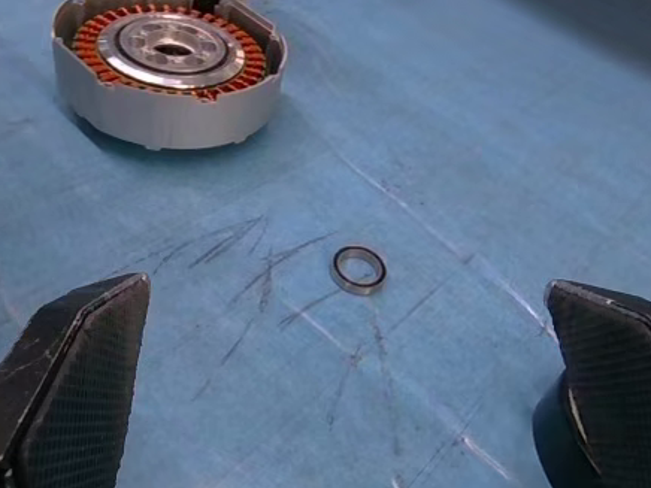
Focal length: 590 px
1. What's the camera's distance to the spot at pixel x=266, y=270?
19.8 cm
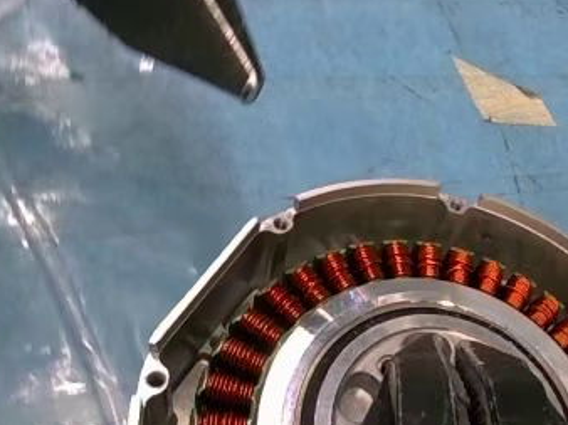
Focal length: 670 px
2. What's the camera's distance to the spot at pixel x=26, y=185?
15.1 cm
